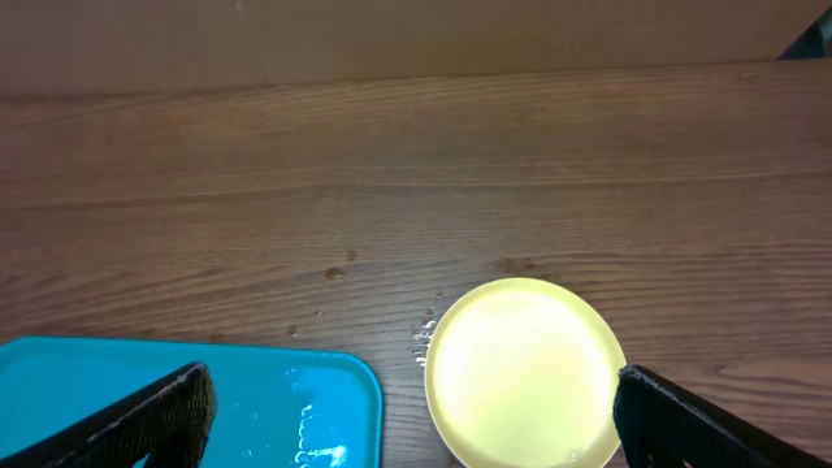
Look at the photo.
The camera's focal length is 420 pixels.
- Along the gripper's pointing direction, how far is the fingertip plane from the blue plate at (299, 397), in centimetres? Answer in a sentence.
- The approach-axis offset between the TCP and the blue plate at (299, 397) is 23.5 centimetres.
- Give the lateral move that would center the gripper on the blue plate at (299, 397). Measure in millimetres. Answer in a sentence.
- The left-right offset of the blue plate at (299, 397) with respect to the end effector is 112 millimetres left.
